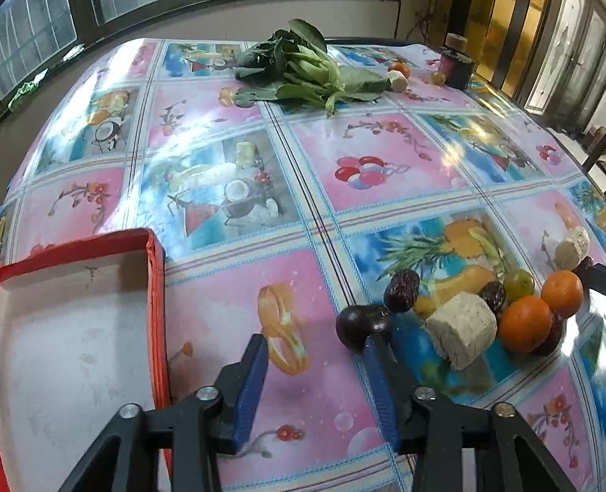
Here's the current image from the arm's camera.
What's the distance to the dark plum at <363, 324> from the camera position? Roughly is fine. 0.13 metres
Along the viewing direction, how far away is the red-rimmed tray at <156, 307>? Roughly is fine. 0.12 metres
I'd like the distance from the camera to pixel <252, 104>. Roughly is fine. 0.29 metres
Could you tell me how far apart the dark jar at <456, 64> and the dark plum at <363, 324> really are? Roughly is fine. 0.43 metres
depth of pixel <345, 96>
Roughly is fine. 0.29 metres
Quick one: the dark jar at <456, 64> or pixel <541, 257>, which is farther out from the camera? The dark jar at <456, 64>
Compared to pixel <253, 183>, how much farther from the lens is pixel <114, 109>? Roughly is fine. 0.04 metres
